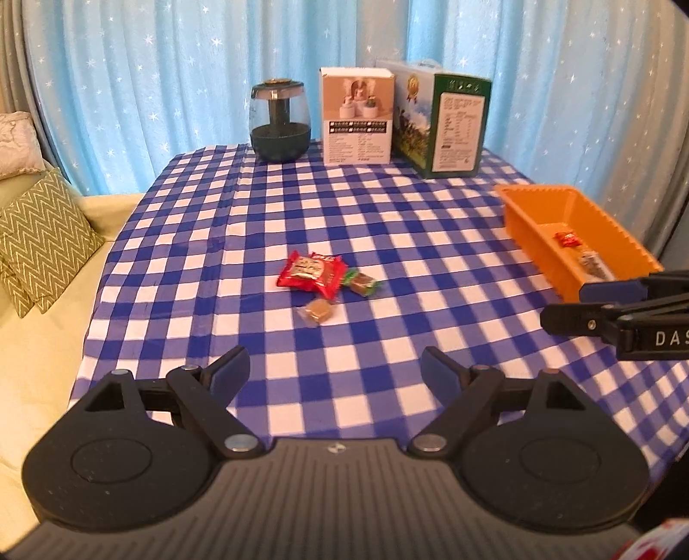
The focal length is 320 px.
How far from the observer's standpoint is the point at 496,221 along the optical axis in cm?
46.8

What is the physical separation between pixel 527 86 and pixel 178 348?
3.325 feet

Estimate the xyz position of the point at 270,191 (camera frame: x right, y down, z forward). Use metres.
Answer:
(-0.111, -0.137, 0.526)

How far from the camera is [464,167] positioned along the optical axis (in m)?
0.563

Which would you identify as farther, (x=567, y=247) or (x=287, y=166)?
(x=287, y=166)

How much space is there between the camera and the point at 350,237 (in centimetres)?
42.8

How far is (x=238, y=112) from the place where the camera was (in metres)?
0.831

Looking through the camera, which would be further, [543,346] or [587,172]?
[587,172]

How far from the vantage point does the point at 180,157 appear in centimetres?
68.6

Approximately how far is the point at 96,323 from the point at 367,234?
14.58 inches

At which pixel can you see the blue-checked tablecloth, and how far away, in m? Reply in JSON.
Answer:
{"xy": [388, 215], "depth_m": 0.466}

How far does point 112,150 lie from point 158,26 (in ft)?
1.669

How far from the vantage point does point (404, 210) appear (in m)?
0.478

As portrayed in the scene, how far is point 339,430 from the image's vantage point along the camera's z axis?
240 mm

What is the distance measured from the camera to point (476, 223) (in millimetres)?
460

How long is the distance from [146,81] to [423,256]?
0.960 metres

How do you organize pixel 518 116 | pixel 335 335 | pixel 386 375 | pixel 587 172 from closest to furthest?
pixel 386 375 < pixel 335 335 < pixel 518 116 < pixel 587 172

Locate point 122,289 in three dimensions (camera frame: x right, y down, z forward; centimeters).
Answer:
(-27.2, 2.2, 34.6)
